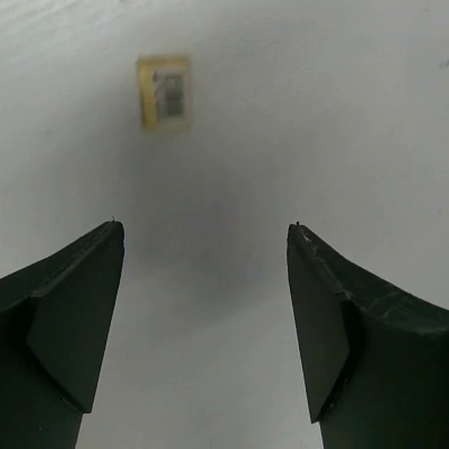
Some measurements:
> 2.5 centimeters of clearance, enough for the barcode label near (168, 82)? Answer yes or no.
yes
